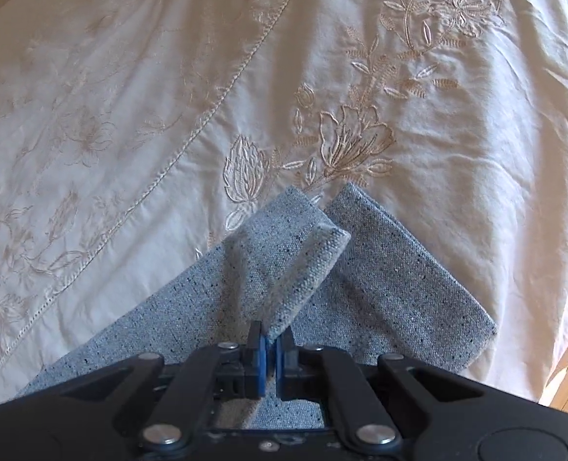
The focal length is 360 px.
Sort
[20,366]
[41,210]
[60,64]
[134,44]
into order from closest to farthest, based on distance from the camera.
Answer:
[20,366], [41,210], [134,44], [60,64]

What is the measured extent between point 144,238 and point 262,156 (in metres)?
0.13

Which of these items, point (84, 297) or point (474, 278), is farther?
point (84, 297)

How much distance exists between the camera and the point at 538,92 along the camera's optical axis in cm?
24.1

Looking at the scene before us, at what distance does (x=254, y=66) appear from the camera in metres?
0.34

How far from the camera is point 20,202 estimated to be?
0.35 meters

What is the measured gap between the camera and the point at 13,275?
1.037ft

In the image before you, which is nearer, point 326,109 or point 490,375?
point 490,375

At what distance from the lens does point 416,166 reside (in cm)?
26.1

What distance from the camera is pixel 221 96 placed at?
1.130 feet

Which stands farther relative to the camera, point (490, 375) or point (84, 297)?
point (84, 297)

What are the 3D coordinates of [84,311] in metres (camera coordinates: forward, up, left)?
(0.296, -0.075, 0.186)

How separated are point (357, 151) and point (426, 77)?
0.09 m

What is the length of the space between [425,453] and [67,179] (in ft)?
1.36

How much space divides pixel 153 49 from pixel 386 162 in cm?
32.9

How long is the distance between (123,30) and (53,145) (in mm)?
227

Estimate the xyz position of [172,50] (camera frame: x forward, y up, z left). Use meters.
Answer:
(0.387, 0.221, 0.134)

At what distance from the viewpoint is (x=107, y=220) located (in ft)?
1.09

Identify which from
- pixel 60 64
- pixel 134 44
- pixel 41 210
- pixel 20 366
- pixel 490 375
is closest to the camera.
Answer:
pixel 490 375

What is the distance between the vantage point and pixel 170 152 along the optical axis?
345mm

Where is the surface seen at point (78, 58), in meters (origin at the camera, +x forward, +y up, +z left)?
(0.493, 0.297, 0.347)

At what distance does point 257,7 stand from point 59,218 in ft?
1.05

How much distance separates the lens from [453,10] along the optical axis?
25.8cm
